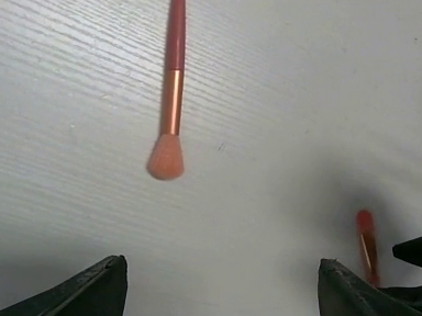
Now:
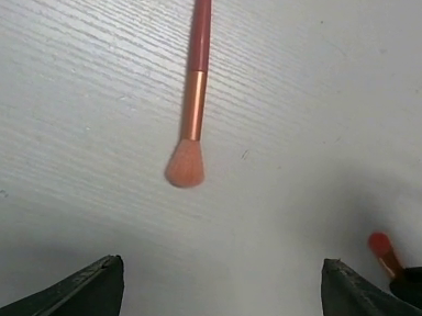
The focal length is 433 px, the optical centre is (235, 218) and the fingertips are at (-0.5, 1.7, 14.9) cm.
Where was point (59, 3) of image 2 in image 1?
[43, 8]
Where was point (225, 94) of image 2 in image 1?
[200, 92]
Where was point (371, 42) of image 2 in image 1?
[334, 42]
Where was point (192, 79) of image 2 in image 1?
[170, 78]
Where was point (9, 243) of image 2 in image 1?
out of view
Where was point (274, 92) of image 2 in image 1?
[245, 89]
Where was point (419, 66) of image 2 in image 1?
[377, 63]
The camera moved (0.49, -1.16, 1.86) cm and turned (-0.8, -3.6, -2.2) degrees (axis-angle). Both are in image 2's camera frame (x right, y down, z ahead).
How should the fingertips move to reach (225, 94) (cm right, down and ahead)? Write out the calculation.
In image 1: (200, 92)
Lens distortion: small
With the camera's turn undone = (200, 92) rotated by (0.8, 3.6, 2.2) degrees = (232, 85)
Shift in y = 85 - 94 = -9 px, too small to triangulate
Depth by eye: about 26.5 cm
Right of the camera = (x - centre x) * depth / focal length = (225 - 235) * 26.5 / 433 = -0.6 cm
Down from the camera = (y - centre y) * depth / focal length = (94 - 218) * 26.5 / 433 = -7.6 cm
Offset = (right, down, depth) - fingertips = (-0.6, -7.6, 26.5) - (-0.5, 1.7, 14.9) = (-0.1, -9.3, 11.6) cm
Would closing now pinch that exact spot? no
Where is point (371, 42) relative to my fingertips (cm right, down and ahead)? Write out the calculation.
In image 1: (334, 42)
Lens distortion: small
With the camera's turn undone = (334, 42) rotated by (0.8, 3.6, 2.2) degrees = (371, 36)
Shift in y = 36 - 42 = -6 px, too small to triangulate
Depth by eye: about 29.1 cm
Right of the camera: about 9.3 cm
Down from the camera: about -12.0 cm
Offset = (right, down, depth) - fingertips = (9.3, -12.0, 29.1) - (-0.5, 1.7, 14.9) = (9.8, -13.7, 14.2) cm
Would closing now pinch that exact spot? no
